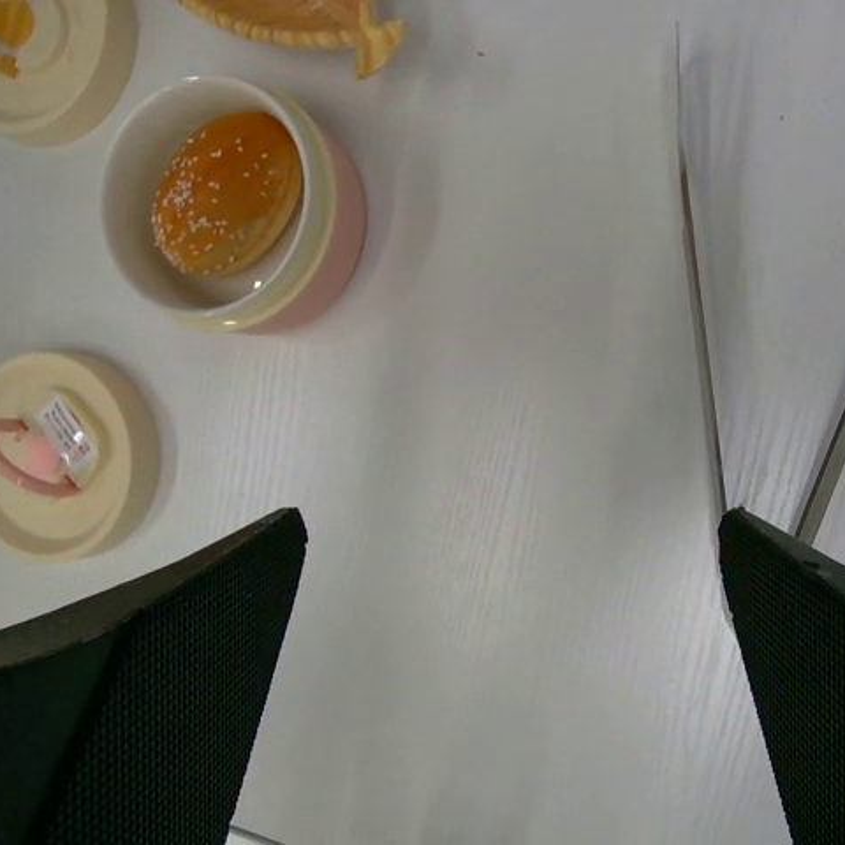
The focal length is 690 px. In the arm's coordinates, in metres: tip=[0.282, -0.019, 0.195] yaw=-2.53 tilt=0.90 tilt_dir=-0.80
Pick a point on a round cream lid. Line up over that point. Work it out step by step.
Round cream lid: pixel (44, 527)
Where the gripper would land: (584, 475)
Error right in the picture ≈ -0.297 m
Error up in the picture ≈ -0.033 m
Picture right, in the arm's axes = (cos(yaw), sin(yaw)) = (cos(-2.53), sin(-2.53)) = (-0.819, -0.574)
Picture up, in the arm's axes = (-sin(yaw), cos(yaw)) = (0.574, -0.819)
Move = error right × picture right + error up × picture up = -0.297 × (-0.819, -0.574) + (-0.033) × (0.574, -0.819) = (0.224, 0.198) m
New position = tip + move = (0.282, -0.019) + (0.224, 0.198) = (0.506, 0.179) m
Distance to move = √(0.224² + 0.198²) = 0.299 m
Lined up already (within 0.02 m)? 0.299 ≥ 0.02, so no
